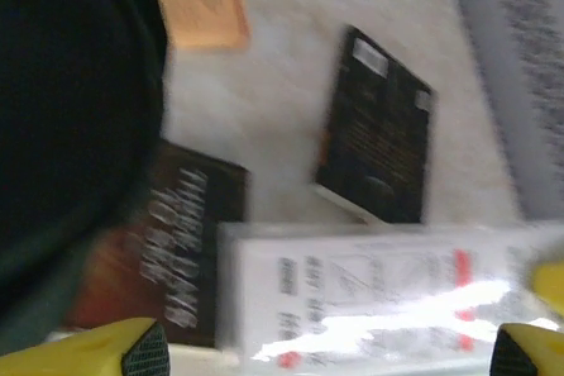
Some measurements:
the bag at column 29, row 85 sideways correction: left: 0.136m
gap fingertips the packet: 0.171m
the bag approach-axis distance ahead of gripper: 0.146m
